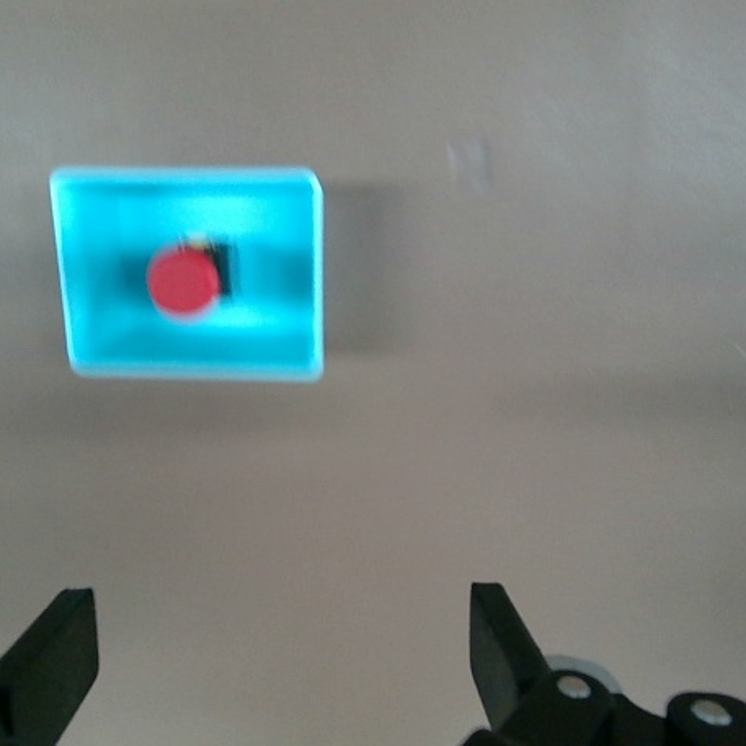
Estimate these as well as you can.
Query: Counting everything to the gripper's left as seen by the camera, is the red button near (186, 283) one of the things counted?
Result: yes
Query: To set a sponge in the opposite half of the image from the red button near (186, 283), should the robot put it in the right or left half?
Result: right
